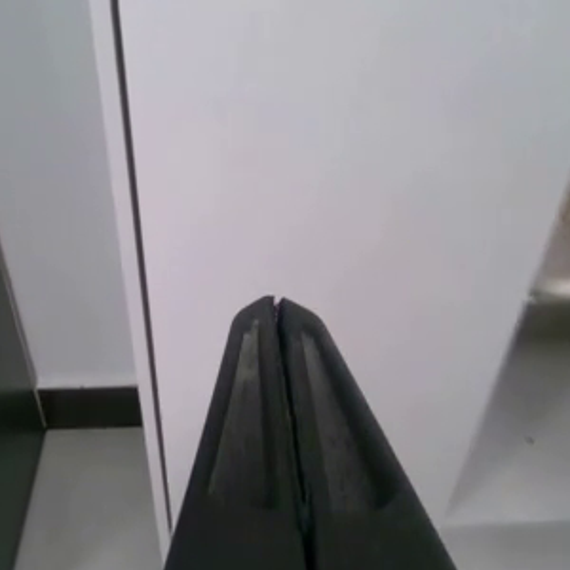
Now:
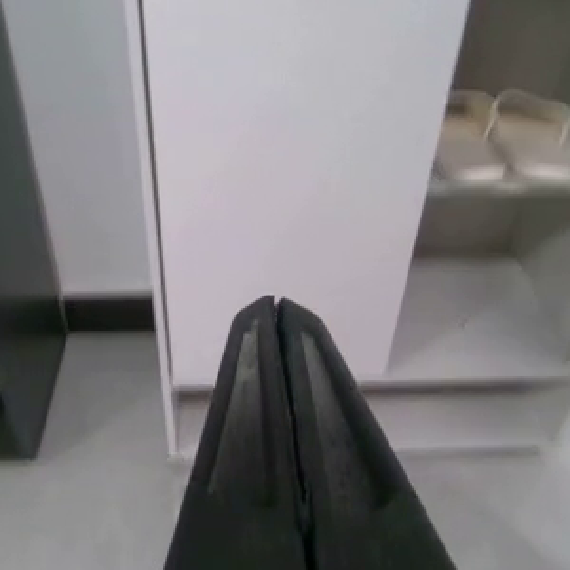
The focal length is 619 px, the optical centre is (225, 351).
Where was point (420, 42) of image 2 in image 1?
[533, 138]
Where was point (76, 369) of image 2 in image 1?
[58, 477]
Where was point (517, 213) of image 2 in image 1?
out of view
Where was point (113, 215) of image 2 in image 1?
[99, 300]
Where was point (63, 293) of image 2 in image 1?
[40, 385]
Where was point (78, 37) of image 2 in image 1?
[52, 94]
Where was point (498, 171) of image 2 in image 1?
out of view
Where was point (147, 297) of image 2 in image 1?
[134, 385]
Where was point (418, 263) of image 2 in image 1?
hidden
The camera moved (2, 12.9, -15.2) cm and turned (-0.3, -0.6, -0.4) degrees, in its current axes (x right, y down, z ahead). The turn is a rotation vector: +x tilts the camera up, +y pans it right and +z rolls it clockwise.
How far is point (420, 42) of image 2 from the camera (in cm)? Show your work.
Same point in image 1: (533, 138)
Lens distortion: small
Without the rotation = (533, 138) rotated by (0.3, 0.6, 0.4) degrees = (543, 135)
Parallax in x = 543 - 420 = 123 px
Pixels from centre = 543 - 225 = 318 px
Depth = (focal length * move right - pixels from centre * move ahead) / parallax = (619 * 2 - 318 * (-15.2)) / 123 = (1238 - (-4833.6)) / 123 = 6071.6 / 123 = 49.4 cm
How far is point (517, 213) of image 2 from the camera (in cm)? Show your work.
Same point in image 1: out of view, so can't triangulate
Depth ≈ 88.3 cm
